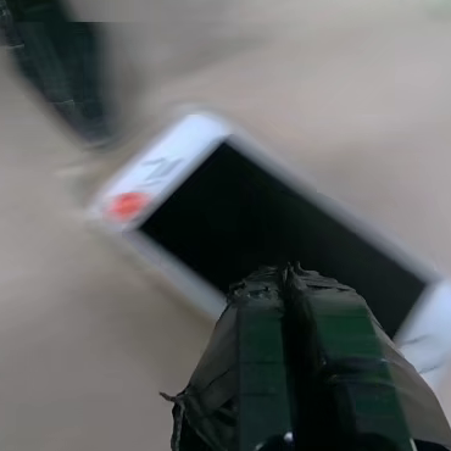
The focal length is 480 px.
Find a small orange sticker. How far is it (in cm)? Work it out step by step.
Pixel: (126, 205)
Opposite edges: (114, 217), (138, 193)
Size in the image = sqrt((138 - 114)^2 + (217 - 193)^2) = 34 px
True size ≈ 1.2 cm
Distance = focal length * true size / size in the image = 480 * 1.2 / 34 = 16.9 cm
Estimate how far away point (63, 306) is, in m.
0.150
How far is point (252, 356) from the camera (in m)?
0.064
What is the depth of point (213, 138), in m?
0.179
